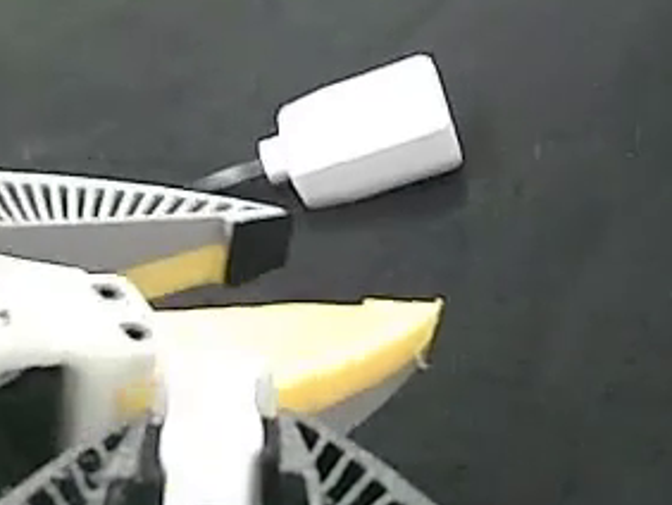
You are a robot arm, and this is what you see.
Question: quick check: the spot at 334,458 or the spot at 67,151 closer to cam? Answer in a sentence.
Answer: Measured from the camera, the closer of the spot at 334,458 and the spot at 67,151 is the spot at 334,458.

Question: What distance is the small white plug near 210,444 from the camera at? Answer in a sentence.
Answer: The image puts the small white plug near 210,444 at a depth of 118 millimetres.

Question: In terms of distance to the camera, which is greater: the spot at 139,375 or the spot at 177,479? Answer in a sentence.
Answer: Between the spot at 139,375 and the spot at 177,479, the greater distance from the camera belongs to the spot at 139,375.

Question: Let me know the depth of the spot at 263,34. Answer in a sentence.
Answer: The spot at 263,34 sits 353 millimetres from the camera.

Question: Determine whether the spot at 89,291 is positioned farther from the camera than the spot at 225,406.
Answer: yes

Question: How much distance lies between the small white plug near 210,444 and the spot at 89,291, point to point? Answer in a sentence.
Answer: Going straight from the small white plug near 210,444 to the spot at 89,291 covers 41 millimetres.

